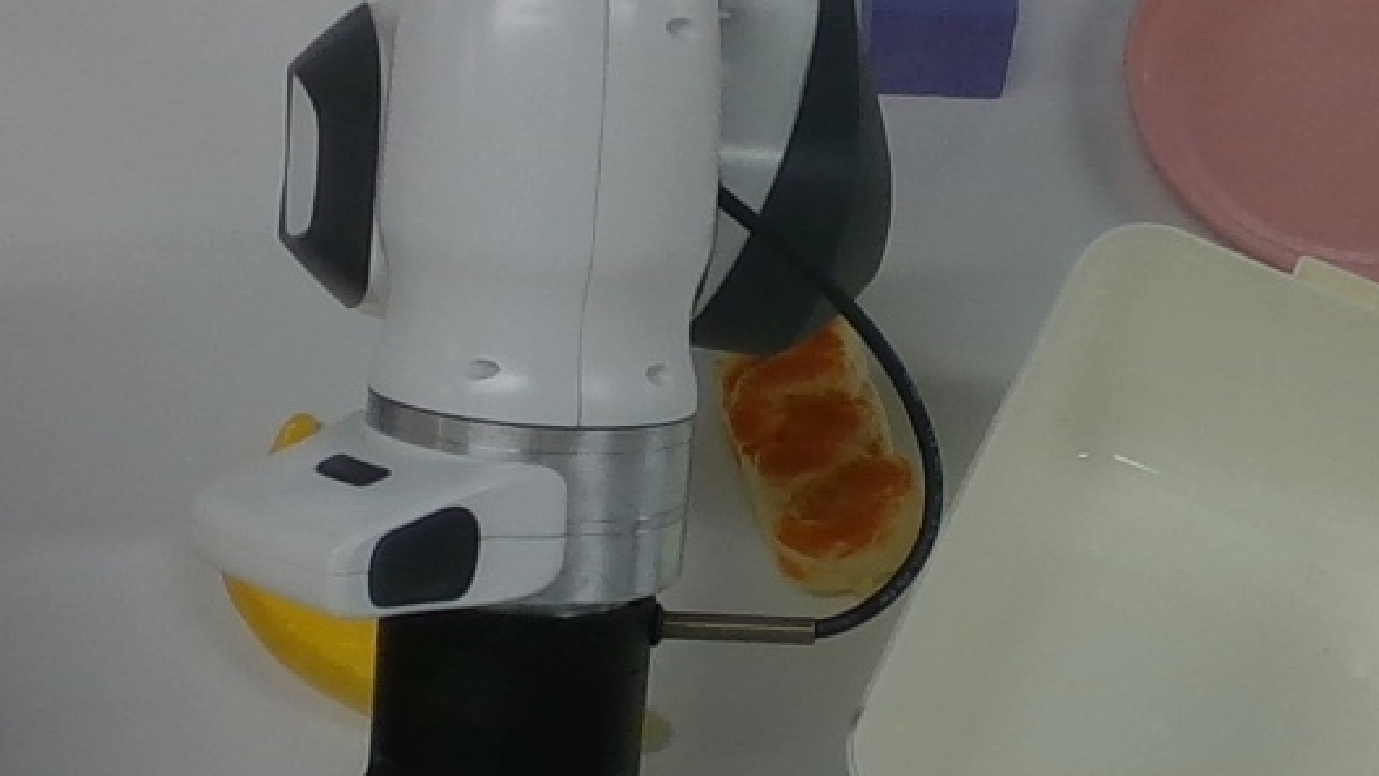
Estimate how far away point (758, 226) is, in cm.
67.8
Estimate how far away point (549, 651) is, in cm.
60.3
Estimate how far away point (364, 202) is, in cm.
62.2
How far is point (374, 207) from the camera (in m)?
0.621
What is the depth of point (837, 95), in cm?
68.7
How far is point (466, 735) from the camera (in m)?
0.607
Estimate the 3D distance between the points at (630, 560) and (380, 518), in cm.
7.5
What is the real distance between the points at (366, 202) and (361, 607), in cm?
12.5
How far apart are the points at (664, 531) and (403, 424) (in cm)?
7.3
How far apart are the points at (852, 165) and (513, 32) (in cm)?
15.0
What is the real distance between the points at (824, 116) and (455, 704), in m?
0.207
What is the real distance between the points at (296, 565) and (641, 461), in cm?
9.3
